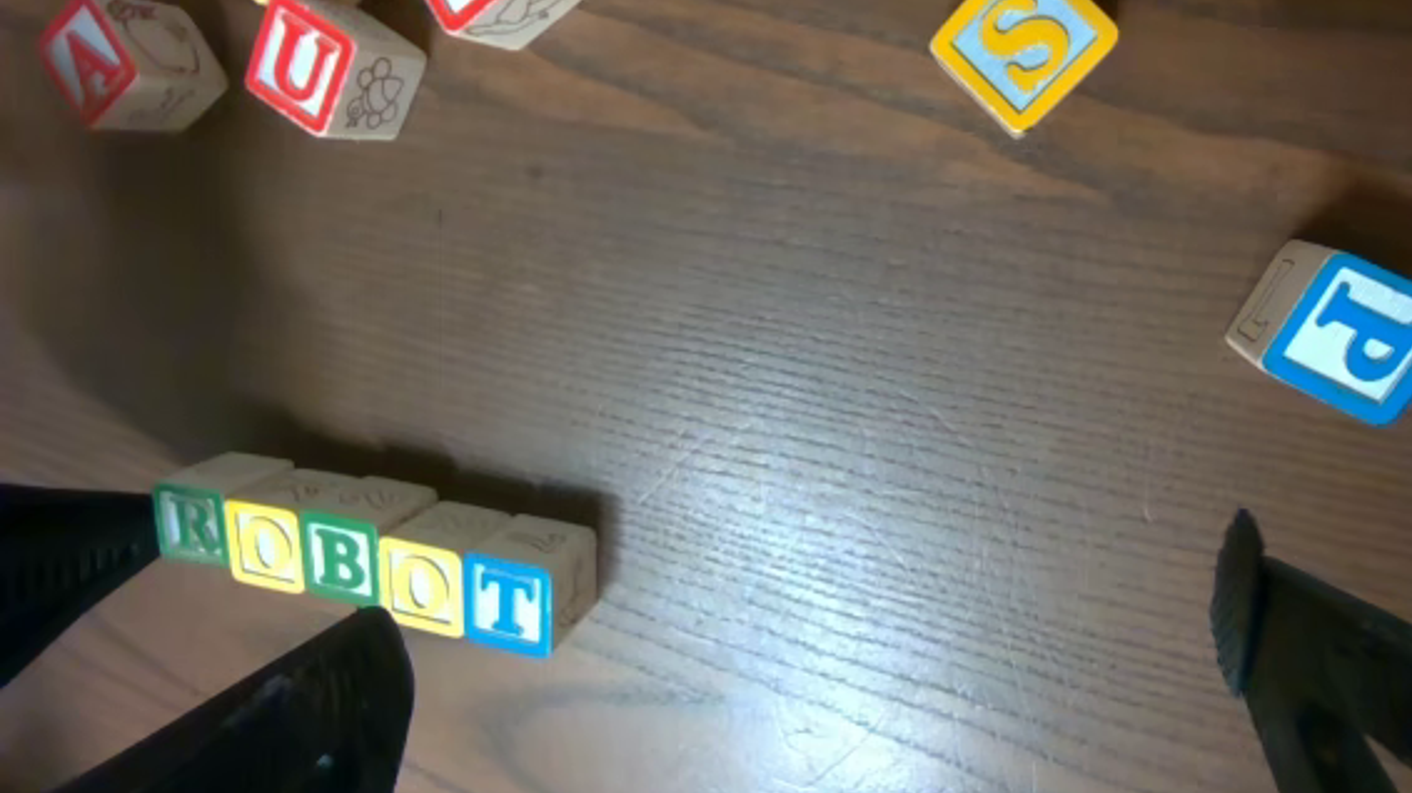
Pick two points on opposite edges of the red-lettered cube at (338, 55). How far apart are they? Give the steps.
Physical size ~ 3.5 cm
Edge pixels: (309, 129), (357, 11)
Size in the image = sqrt((357 - 309)**2 + (129 - 11)**2) = 127 px
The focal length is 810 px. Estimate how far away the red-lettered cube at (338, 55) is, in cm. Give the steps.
Depth = focal length * physical size / size in the image = 810 * 3.5 / 127 = 22.3 cm
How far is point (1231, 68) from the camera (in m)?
0.192
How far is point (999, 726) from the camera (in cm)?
24.4
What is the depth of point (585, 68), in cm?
23.1
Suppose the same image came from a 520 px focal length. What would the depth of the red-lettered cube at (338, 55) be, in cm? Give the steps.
Depth = focal length * physical size / size in the image = 520 * 3.5 / 127 = 14.3 cm
